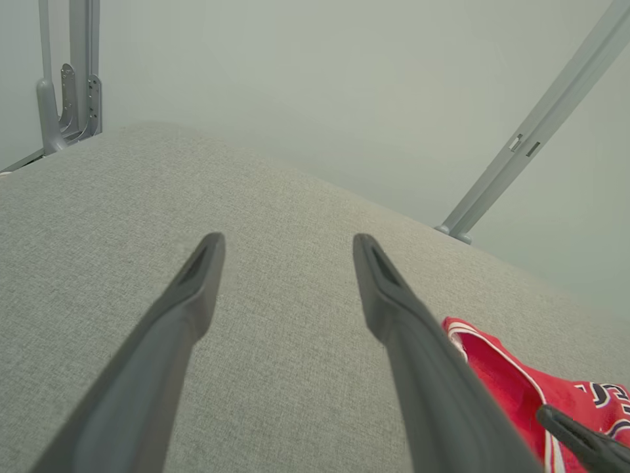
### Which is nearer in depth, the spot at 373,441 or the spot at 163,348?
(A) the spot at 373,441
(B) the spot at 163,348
B

